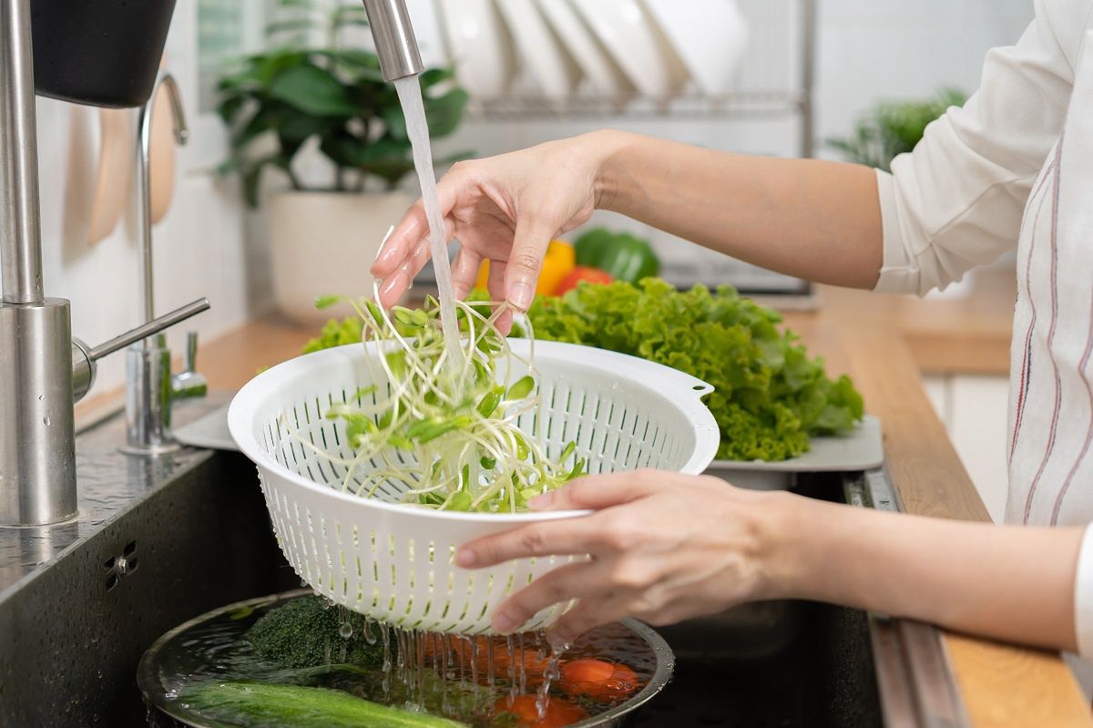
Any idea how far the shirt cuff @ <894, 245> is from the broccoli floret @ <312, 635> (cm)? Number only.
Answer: 39.8
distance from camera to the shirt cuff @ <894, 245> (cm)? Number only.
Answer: 104.7
